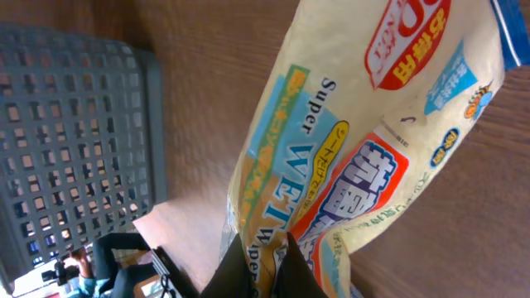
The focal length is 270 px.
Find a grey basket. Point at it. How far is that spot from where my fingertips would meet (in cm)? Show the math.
Where the fingertips would meet: pixel (262, 246), depth ≈ 9.5 cm
Grey basket: pixel (81, 186), depth ≈ 44.4 cm
Forward = object depth − fingertip depth = 44.4 − 9.5 = 34.9 cm
Right of the fingertips ≈ -30.1 cm
Down from the fingertips ≈ 3.0 cm
Straight-line distance = √(forward² + right² + down²) = √(34.9² + (-30.1)² + 3.0²) = 46.2 cm
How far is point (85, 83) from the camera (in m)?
0.402
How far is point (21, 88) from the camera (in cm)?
34.8
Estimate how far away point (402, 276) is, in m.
0.227
